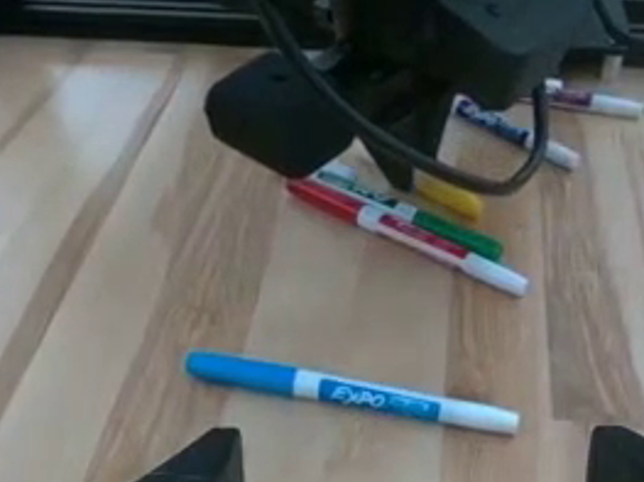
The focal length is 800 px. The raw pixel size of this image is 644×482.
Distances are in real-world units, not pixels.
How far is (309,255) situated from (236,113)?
8.7cm

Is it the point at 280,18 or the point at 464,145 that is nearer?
the point at 280,18

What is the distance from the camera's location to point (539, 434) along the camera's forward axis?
30.5 centimetres

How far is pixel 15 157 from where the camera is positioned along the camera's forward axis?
457mm

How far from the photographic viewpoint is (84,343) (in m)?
0.348

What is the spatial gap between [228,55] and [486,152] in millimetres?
192

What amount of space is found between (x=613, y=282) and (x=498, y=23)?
0.137 m

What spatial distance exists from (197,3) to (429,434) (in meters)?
0.375

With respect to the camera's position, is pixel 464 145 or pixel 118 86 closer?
pixel 464 145

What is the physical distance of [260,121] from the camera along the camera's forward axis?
1.062ft

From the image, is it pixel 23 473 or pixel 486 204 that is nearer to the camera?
pixel 23 473

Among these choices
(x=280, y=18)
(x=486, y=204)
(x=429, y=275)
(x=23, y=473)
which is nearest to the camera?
(x=280, y=18)

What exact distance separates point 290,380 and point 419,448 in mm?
58

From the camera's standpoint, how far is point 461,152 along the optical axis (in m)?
0.449

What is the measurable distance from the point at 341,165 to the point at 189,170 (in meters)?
0.084

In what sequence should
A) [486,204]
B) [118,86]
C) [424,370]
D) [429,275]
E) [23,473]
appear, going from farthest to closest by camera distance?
[118,86]
[486,204]
[429,275]
[424,370]
[23,473]

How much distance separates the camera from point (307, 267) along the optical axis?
0.382 metres

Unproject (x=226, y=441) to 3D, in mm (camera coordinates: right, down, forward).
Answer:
(-12, 26, 100)

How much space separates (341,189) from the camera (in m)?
0.412

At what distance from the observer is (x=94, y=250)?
0.395 metres

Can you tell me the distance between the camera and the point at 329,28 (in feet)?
1.168

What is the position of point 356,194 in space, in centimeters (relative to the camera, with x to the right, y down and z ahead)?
(1.8, -2.3, 41.1)

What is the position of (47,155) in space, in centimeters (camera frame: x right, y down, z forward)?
(-15.5, -4.8, 45.8)
